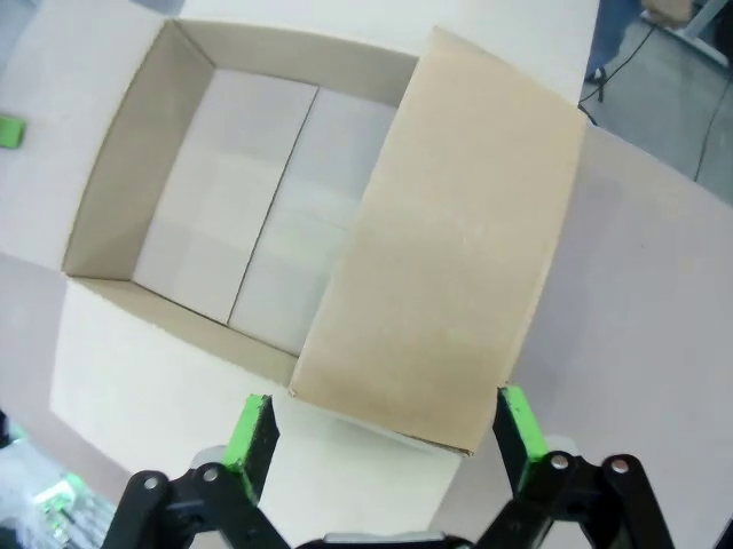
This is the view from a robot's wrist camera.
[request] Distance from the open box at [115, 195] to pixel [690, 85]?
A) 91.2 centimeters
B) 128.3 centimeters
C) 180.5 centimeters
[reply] C)
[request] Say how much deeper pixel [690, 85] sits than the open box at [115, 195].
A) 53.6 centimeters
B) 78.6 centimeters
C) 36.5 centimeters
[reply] B)
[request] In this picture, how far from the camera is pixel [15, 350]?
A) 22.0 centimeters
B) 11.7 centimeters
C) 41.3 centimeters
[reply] C)
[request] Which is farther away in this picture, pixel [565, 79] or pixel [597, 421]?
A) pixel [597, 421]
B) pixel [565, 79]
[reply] A)
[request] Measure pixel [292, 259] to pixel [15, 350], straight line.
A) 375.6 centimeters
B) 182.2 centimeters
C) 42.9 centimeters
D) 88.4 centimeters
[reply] C)
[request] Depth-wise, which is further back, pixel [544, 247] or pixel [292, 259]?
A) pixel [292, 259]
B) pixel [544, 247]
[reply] A)
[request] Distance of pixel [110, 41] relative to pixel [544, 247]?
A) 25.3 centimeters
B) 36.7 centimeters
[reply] B)
